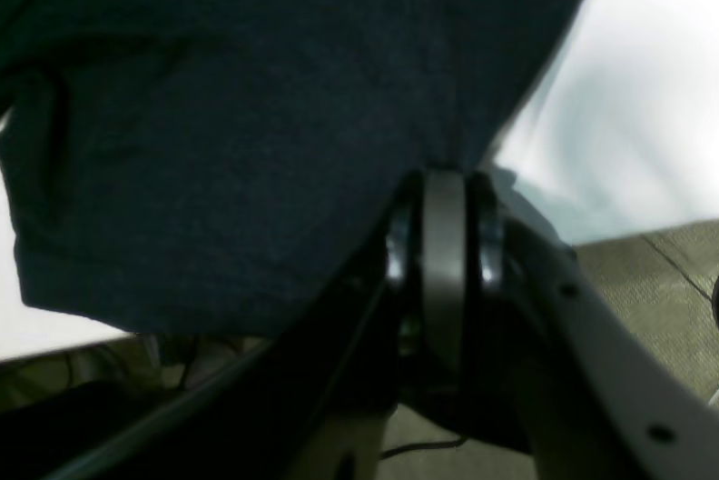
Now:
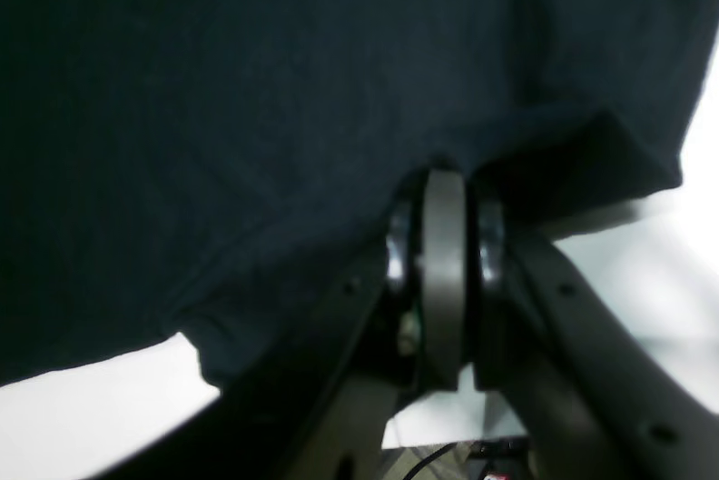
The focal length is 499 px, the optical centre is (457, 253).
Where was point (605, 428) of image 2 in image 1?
on the gripper
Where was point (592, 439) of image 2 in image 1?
on the gripper
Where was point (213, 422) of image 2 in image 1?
on the gripper
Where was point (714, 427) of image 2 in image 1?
on the gripper
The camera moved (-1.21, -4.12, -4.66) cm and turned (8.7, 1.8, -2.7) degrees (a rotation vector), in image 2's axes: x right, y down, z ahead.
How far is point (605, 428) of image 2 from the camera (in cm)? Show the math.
Match in image 1: it moves with the camera, so can't triangulate
Depth ~ 5.9 cm
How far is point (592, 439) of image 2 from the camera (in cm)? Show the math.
Match in image 1: it moves with the camera, so can't triangulate
Depth ~ 6.2 cm
